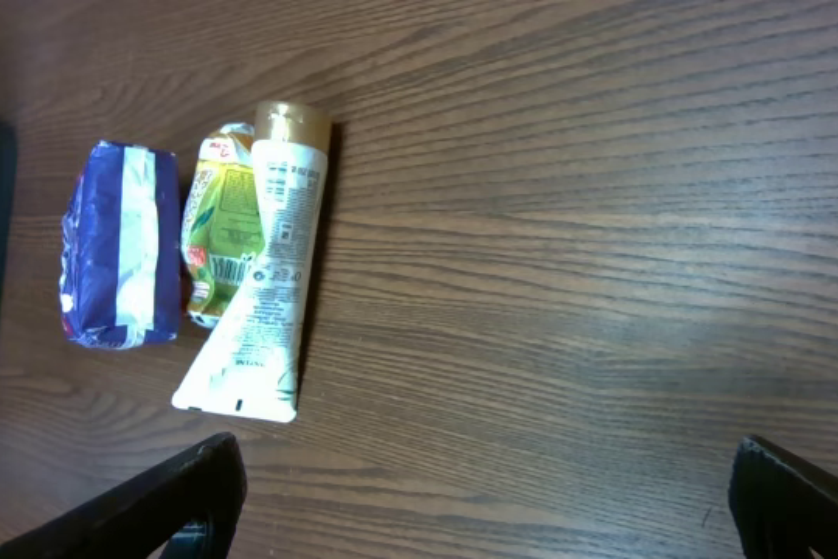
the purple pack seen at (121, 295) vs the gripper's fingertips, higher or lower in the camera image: Higher
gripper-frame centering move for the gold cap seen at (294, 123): Left by 12.0 cm / up by 2.8 cm
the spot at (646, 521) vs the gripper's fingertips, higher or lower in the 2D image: Lower
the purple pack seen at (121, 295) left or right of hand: Left
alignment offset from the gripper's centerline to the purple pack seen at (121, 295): Left by 23.2 cm / down by 7.2 cm
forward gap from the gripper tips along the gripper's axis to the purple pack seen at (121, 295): 21.0 cm
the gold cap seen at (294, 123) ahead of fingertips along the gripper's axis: 25.2 cm
